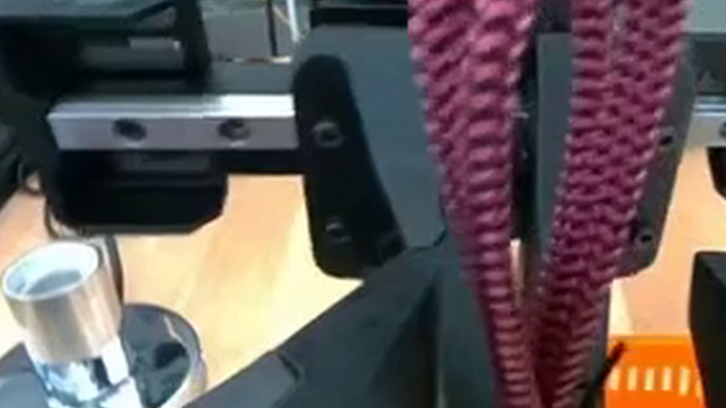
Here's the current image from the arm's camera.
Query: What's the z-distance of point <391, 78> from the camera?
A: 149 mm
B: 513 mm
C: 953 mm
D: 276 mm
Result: A: 149 mm
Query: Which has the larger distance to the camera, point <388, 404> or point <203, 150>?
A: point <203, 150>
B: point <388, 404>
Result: A: point <203, 150>
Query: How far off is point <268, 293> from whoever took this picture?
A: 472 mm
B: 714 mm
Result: A: 472 mm
